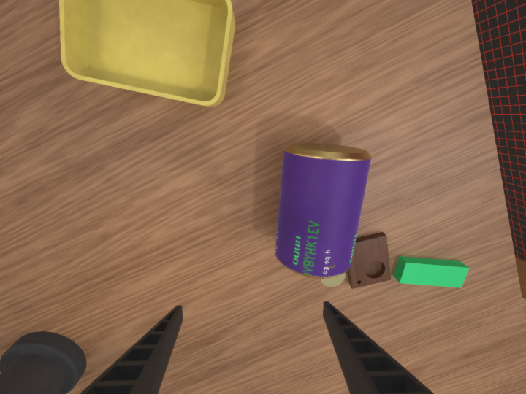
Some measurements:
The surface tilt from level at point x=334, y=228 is 8°.
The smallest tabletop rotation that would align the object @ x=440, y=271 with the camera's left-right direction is 7°.
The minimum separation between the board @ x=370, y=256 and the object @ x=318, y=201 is 1.5 cm.
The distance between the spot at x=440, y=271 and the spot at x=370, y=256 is 8.5 cm.
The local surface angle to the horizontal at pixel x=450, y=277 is 0°.
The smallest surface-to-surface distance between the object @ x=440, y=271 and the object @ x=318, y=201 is 8.3 cm.
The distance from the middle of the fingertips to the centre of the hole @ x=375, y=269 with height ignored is 15.3 cm.
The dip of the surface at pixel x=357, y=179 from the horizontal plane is 30°.
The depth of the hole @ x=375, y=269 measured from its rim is 0.6 cm.
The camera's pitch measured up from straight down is 18°.
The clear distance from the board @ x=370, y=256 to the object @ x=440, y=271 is 0.7 cm.
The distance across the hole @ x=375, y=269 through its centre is 2.3 cm.
